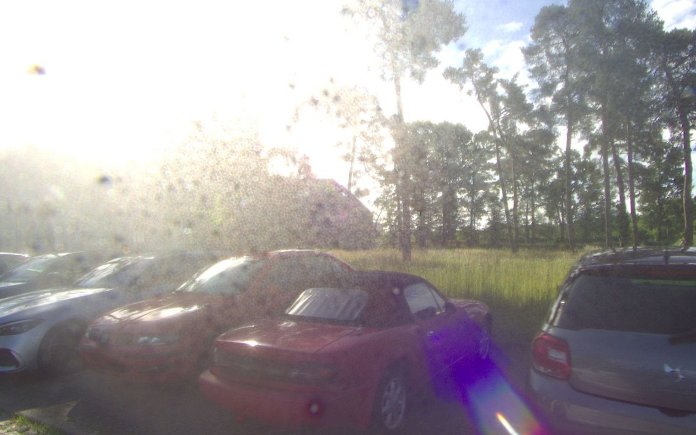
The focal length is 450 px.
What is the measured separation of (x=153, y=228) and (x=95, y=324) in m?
65.9

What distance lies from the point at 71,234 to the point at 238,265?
61.1 m

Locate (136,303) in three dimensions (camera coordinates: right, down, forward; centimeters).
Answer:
(-249, 98, 545)

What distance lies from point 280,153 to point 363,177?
44.3 metres

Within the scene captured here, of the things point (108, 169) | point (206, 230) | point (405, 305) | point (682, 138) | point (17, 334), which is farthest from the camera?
point (682, 138)

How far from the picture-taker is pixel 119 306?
5.49 meters

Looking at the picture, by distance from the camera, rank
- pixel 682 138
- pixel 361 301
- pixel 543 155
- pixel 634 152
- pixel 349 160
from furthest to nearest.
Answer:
pixel 349 160, pixel 543 155, pixel 634 152, pixel 682 138, pixel 361 301

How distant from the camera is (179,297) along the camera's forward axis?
5395 mm

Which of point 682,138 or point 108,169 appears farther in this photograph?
point 682,138

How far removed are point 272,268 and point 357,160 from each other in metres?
56.4

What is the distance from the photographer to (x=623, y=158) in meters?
45.9

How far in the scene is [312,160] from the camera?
16221mm

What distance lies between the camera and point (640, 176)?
147 feet

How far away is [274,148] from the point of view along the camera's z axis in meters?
15.1

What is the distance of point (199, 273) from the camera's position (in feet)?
21.0

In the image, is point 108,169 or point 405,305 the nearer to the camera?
point 405,305

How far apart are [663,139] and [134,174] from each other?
3907cm

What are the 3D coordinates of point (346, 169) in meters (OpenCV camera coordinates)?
(-0.14, -6.17, 60.79)

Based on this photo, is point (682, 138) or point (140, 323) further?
point (682, 138)

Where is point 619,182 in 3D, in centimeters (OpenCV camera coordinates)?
(2738, -341, 4378)

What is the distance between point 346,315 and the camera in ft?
16.4

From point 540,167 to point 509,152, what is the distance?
21.7 feet

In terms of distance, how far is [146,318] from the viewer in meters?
4.83
